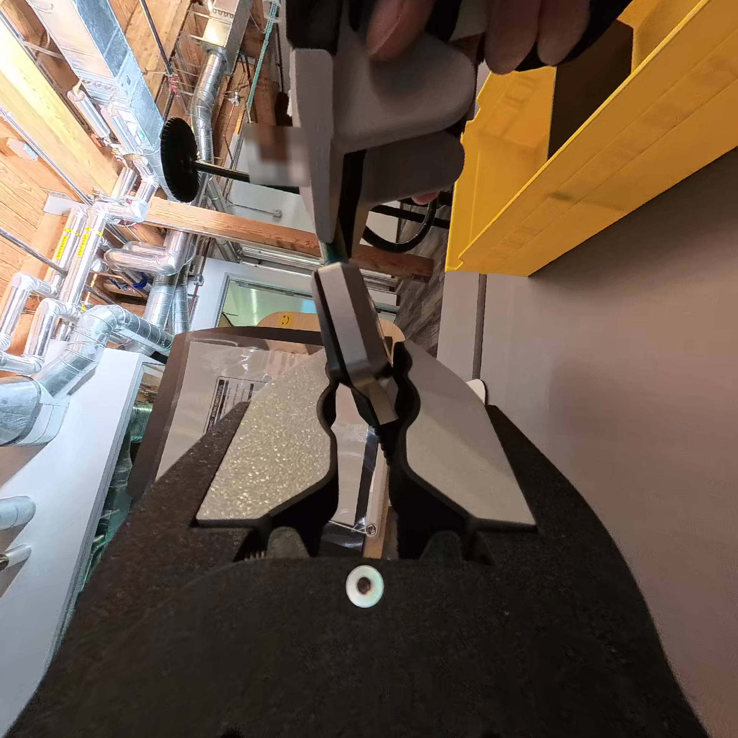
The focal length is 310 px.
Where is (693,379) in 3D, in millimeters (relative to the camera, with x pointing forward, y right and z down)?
(194, 204, 6)

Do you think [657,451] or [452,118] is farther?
[657,451]

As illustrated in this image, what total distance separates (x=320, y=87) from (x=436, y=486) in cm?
12.5

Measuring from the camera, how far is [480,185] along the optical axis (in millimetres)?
394

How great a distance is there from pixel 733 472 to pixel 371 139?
248 mm

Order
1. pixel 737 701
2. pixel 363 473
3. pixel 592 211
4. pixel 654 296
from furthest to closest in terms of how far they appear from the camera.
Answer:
pixel 363 473
pixel 592 211
pixel 654 296
pixel 737 701

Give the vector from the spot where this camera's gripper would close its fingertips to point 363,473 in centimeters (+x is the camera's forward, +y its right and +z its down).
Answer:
(23.8, -0.5, 13.7)

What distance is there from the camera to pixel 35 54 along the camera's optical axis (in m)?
2.268

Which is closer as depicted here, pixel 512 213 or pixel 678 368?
pixel 678 368

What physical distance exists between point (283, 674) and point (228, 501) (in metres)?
0.033

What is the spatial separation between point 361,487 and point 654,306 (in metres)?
0.327

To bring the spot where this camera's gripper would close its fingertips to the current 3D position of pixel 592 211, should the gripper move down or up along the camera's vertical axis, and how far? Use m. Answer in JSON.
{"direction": "up", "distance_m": 0.122}

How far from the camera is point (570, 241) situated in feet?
0.989

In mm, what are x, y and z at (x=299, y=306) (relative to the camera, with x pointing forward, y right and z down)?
(4513, -1011, -910)

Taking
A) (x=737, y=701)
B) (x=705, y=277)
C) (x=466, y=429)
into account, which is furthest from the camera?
(x=705, y=277)

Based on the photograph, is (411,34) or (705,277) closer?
(411,34)

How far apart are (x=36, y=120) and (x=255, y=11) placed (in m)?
5.169

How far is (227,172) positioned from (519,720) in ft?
7.345

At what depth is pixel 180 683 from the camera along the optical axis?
0.040 m

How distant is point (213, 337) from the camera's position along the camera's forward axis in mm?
459

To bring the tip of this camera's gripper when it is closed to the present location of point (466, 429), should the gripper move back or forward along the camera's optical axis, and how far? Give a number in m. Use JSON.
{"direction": "back", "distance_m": 0.059}

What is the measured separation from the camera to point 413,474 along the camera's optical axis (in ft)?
0.236

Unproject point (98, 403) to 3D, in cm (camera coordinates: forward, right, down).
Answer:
(239.9, -209.9, 26.7)

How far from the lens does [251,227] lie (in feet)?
9.485

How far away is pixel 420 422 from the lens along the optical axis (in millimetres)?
87

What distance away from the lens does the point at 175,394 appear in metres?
0.449

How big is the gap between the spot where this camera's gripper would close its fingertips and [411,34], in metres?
0.106
